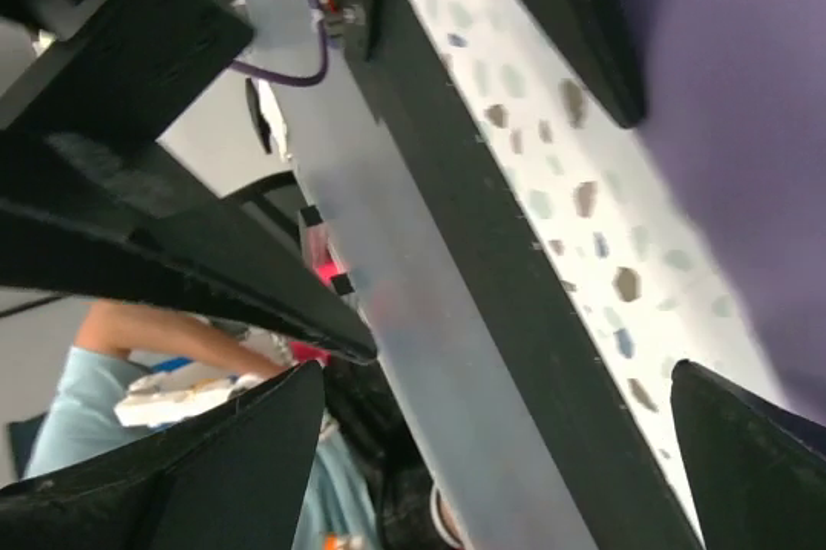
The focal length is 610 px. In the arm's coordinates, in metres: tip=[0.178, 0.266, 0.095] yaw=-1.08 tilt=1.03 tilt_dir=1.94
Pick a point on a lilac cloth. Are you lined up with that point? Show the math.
Lilac cloth: at (812, 51)
Going straight down, the gripper lands at: (759, 251)
Error right in the picture ≈ -0.006 m (measured parallel to the ground, though from here the point appears right of the landing spot)
Error up in the picture ≈ 0.060 m
Picture right, in the arm's axes = (cos(yaw), sin(yaw)) = (cos(-1.08), sin(-1.08)) = (0.471, -0.882)
Picture up, in the arm's axes = (-sin(yaw), cos(yaw)) = (0.882, 0.471)
Move = error right × picture right + error up × picture up = -0.006 × (0.471, -0.882) + 0.060 × (0.882, 0.471) = (0.050, 0.034) m
New position = tip + move = (0.178, 0.266) + (0.050, 0.034) = (0.228, 0.300) m
Distance to move = √(0.050² + 0.034²) = 0.060 m
Lined up (within 0.02 m)? 0.060 ≥ 0.02, so no
